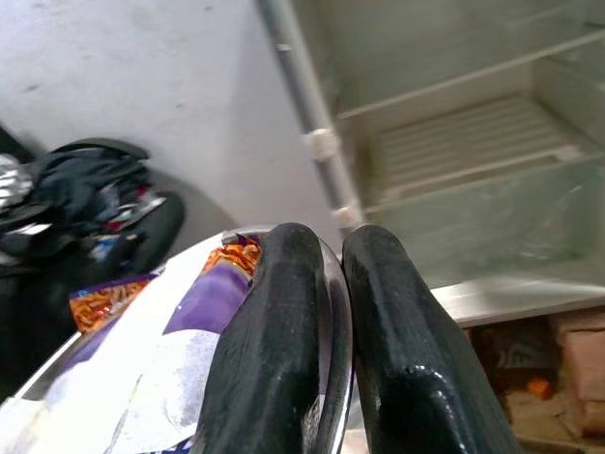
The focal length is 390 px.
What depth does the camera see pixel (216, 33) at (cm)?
88.3
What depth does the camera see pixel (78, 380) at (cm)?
13.4
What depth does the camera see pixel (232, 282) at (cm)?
13.4
